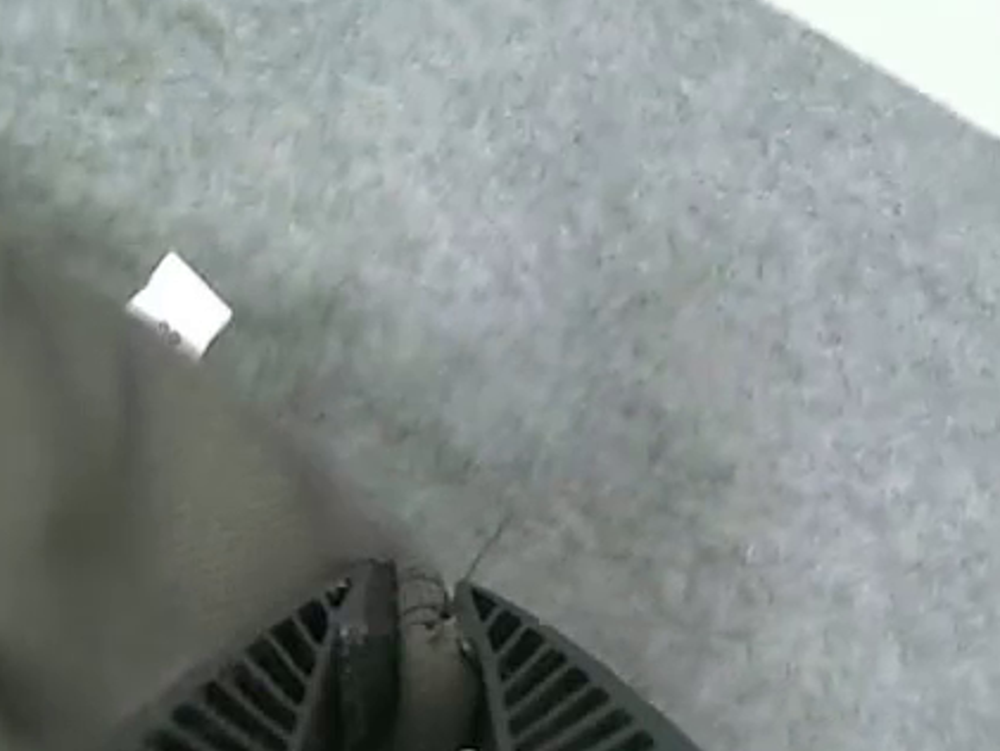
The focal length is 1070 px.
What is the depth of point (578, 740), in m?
0.10
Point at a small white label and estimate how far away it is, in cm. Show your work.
Location: (181, 303)
Endpoints: (148, 279), (219, 334)
Span in pixels = sqrt((219 - 148)^2 + (334 - 279)^2) = 90 px
True span: about 1.9 cm
Depth = focal length * true span / span in pixels = 1070 * 1.9 / 90 = 22.6 cm
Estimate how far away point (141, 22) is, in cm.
24.0
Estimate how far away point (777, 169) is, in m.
0.30
